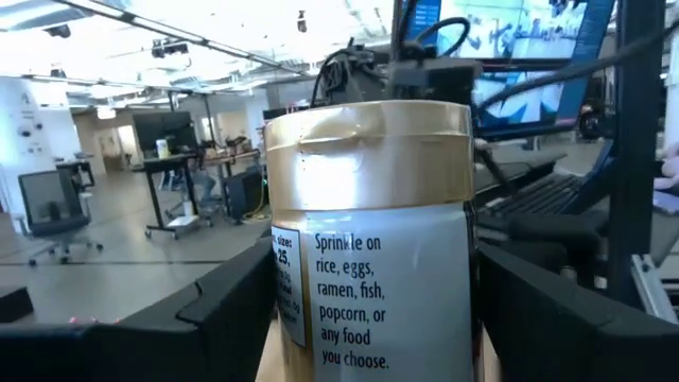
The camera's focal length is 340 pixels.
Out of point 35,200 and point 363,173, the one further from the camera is point 35,200.
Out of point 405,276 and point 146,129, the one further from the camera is point 146,129.
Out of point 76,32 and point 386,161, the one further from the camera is point 76,32.
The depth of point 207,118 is 17.2 ft.
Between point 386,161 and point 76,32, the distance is 21.5 ft.
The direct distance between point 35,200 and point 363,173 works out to 16.2 ft.
